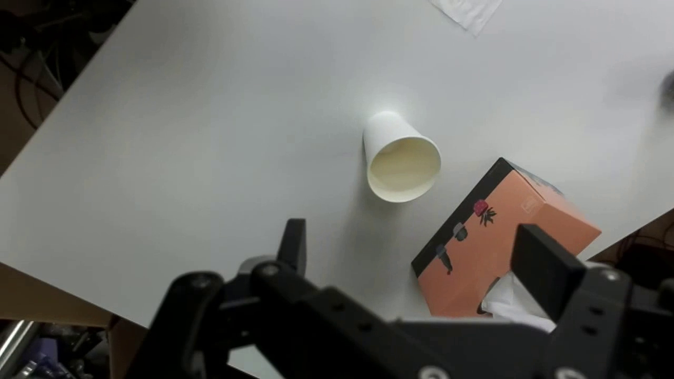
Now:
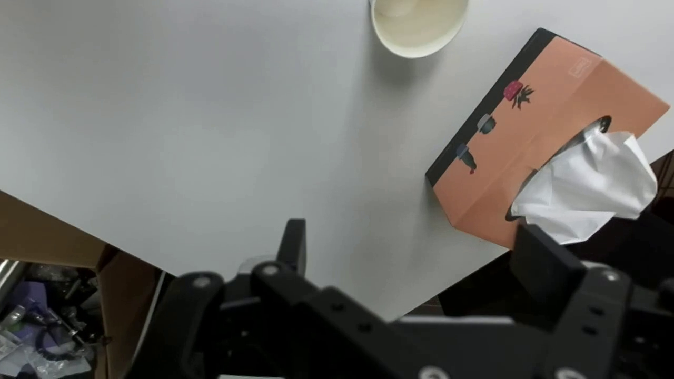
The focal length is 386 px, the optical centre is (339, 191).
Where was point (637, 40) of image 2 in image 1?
[581, 163]
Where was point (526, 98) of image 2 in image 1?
[491, 218]
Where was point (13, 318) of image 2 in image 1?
[25, 373]
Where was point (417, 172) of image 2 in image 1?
[404, 261]
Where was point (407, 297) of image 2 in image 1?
hidden
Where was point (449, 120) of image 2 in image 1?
[430, 223]
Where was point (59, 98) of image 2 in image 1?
[106, 214]
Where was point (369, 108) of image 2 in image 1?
[363, 215]
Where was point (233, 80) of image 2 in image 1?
[251, 198]
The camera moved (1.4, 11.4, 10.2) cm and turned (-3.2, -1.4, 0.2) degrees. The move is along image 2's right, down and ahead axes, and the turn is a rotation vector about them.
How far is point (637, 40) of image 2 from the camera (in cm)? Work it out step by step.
In image 1: (581, 163)
Lens distortion: small
Corrected for the turn = (581, 163) rotated by (3.2, 1.4, -0.2) degrees = (596, 140)
Disparity in y = 140 - 40 = 100 px
Pixels from centre = 140 - 191 = -51 px
Depth = (focal length * move down - pixels from centre * move ahead) / disparity = (386 * 11.4 - (-51) * 10.2) / 100 = (4400.4 - (-520.2)) / 100 = 4920.6 / 100 = 49.2 cm
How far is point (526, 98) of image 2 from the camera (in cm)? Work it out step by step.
In image 1: (491, 218)
Lens distortion: small
Corrected for the turn = (491, 218) rotated by (3.2, 1.4, -0.2) degrees = (502, 196)
Disparity in y = 196 - 98 = 98 px
Pixels from centre = 196 - 191 = 5 px
Depth = (focal length * move down - pixels from centre * move ahead) / disparity = (386 * 11.4 - 5 * 10.2) / 98 = (4400.4 - 51) / 98 = 4349.4 / 98 = 44.4 cm
